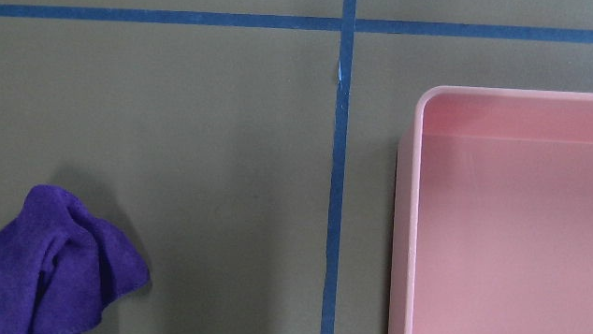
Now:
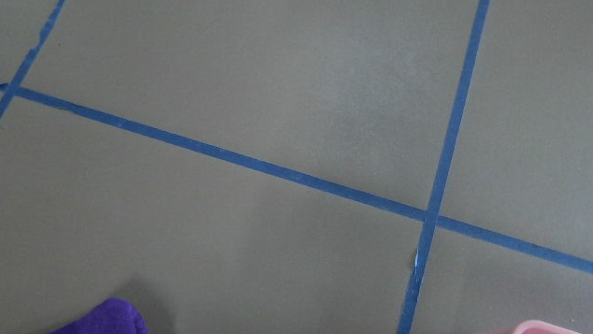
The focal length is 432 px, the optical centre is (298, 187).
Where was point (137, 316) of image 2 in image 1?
[72, 197]
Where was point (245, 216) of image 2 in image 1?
[153, 74]
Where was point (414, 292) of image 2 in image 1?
[344, 106]
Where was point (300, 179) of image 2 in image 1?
[200, 18]
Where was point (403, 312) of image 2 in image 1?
[336, 129]
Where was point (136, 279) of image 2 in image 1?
[64, 165]
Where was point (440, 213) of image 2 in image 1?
[356, 17]
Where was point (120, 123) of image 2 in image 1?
out of view
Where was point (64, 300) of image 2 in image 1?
[3, 203]
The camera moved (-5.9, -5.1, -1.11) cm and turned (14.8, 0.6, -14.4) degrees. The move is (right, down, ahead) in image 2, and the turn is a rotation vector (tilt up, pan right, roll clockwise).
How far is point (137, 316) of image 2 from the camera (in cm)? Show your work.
Same point in image 1: (72, 197)
Lens distortion: small
With the camera's turn undone = (72, 197) rotated by (-14.8, -0.6, 14.4) degrees = (52, 251)
Shift in x = 52 - 137 = -85 px
Pixels from centre = 52 - 298 = -246 px
Depth = (focal length × move right - pixels from centre × move ahead) / shift = (432 × (-5.9) - (-246) × (-1.11)) / (-85) = (-2548.8 - 273.06) / (-85) = -2821.86 / (-85) = 33.2 cm
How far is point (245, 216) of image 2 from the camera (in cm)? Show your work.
Same point in image 1: (153, 74)
Lens distortion: small
With the camera's turn undone = (153, 74) rotated by (-14.8, -0.6, 14.4) degrees = (172, 155)
Shift in x = 172 - 245 = -73 px
Pixels from centre = 172 - 298 = -126 px
Depth = (focal length × move right - pixels from centre × move ahead) / shift = (432 × (-5.9) - (-126) × (-1.11)) / (-73) = (-2548.8 - 139.86) / (-73) = -2688.66 / (-73) = 36.8 cm
